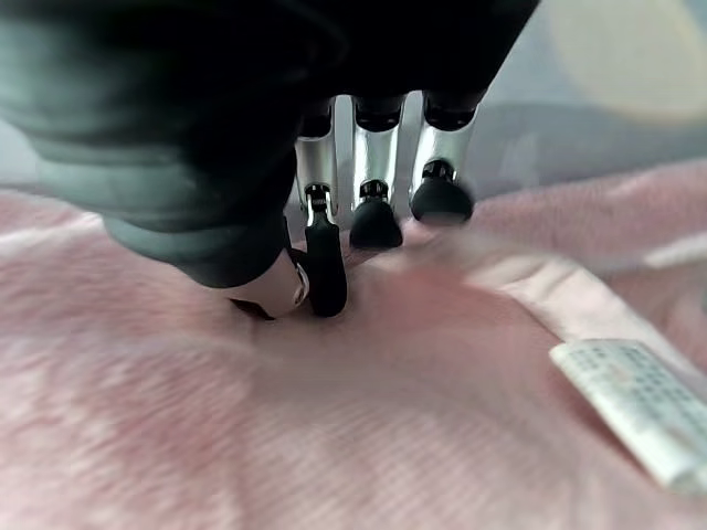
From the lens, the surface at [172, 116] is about 5.2 cm away.
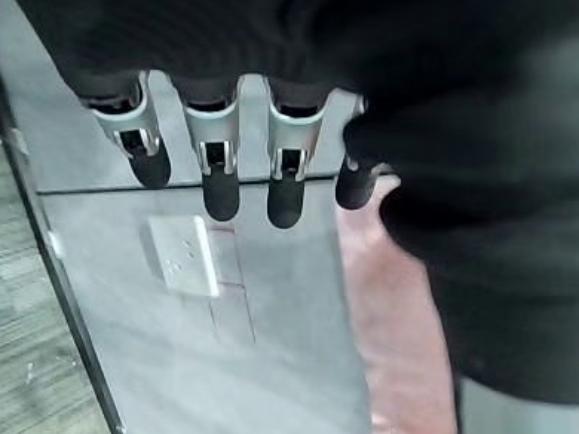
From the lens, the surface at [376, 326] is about 35.6 cm away.
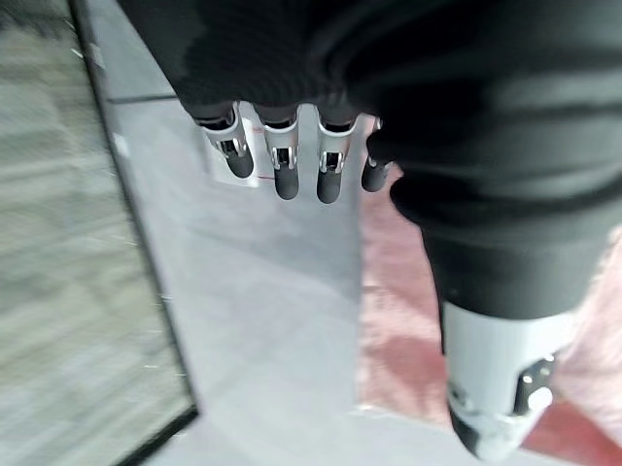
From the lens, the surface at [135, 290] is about 76.2 cm away.
